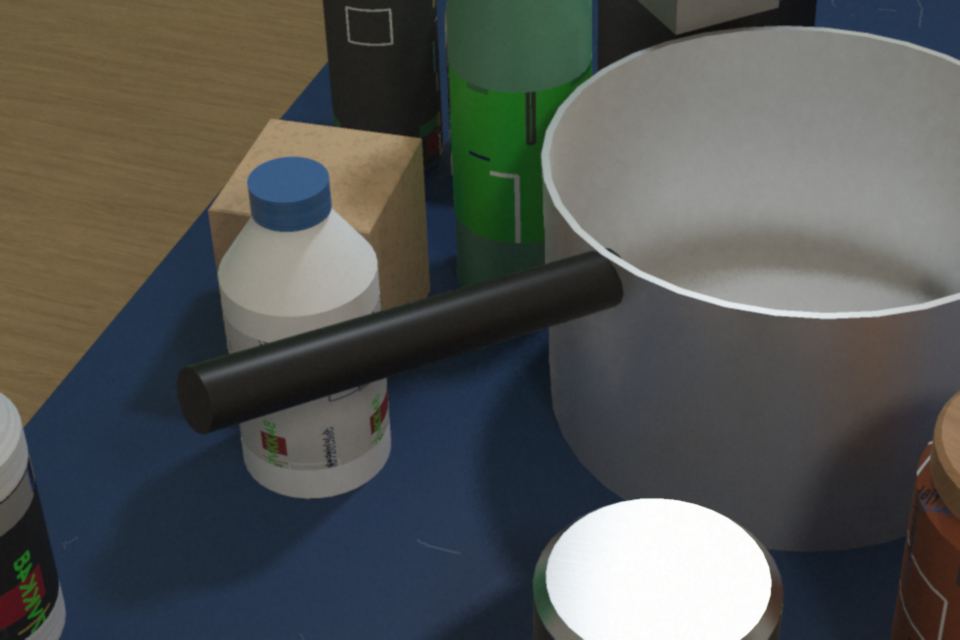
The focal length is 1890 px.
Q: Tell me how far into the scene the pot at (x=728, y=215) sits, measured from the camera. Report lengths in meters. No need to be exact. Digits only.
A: 0.85
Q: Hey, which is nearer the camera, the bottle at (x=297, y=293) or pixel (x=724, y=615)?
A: pixel (x=724, y=615)
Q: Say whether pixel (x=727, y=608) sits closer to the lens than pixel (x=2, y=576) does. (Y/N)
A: Y
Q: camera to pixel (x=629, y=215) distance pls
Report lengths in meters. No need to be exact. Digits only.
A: 0.83
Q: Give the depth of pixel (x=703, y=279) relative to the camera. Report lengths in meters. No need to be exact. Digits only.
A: 0.85
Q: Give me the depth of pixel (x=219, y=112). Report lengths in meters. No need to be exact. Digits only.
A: 2.30
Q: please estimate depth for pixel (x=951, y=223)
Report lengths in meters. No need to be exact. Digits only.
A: 0.81
